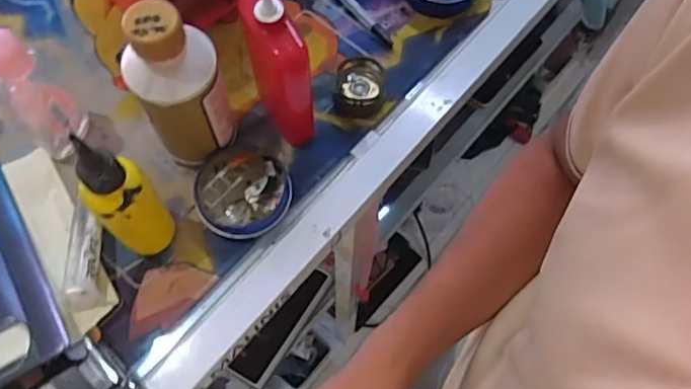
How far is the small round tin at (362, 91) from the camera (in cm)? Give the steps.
Edges: (359, 56), (359, 119)
True size ≈ 4.7 cm
Size in the image = 119 - 56 = 63 px
Focal length ≈ 580 px
Distance from the camera = focal length × true size / size in the image = 580 × 4.7 / 63 = 43.3 cm
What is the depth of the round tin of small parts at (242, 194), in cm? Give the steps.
Edges: (193, 194), (292, 194)
True size ≈ 6.8 cm
Size in the image = 292 - 193 = 99 px
Distance from the camera = focal length × true size / size in the image = 580 × 6.8 / 99 = 39.8 cm
